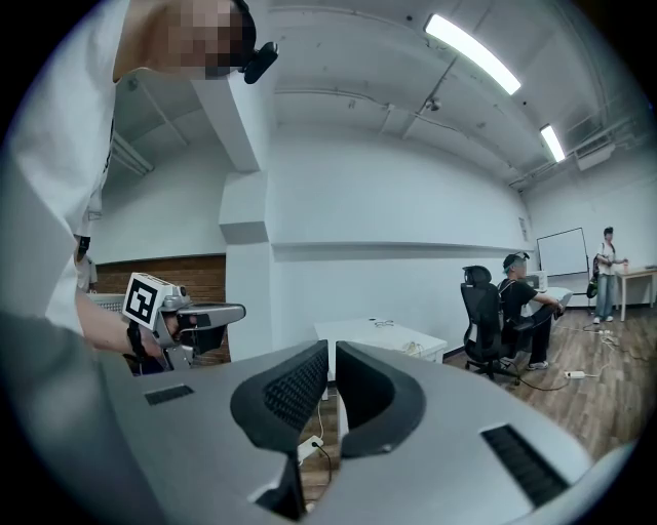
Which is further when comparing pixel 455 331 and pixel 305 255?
pixel 455 331

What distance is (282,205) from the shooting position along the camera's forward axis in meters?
1.42

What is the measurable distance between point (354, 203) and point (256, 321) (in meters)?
1.47

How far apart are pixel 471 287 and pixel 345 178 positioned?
1663 millimetres

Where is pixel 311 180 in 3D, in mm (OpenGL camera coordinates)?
(-234, 875, -1496)

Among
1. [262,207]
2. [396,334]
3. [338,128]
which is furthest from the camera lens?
[338,128]

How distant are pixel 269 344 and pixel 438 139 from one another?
3405mm

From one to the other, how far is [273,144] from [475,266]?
2449mm

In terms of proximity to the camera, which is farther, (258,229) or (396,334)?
(258,229)

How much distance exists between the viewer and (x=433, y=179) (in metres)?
1.75

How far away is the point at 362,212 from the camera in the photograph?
1.54 meters

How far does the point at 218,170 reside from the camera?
1.34 metres

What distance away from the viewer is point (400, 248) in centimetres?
170.8

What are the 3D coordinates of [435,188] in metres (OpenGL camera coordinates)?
(1.367, 1.030, -1.741)

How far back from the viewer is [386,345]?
76.3 cm

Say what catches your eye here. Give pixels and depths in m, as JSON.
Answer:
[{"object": "bag", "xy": [416, 349], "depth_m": 0.637}]

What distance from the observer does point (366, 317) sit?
5.111 feet

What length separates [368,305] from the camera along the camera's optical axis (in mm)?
1574
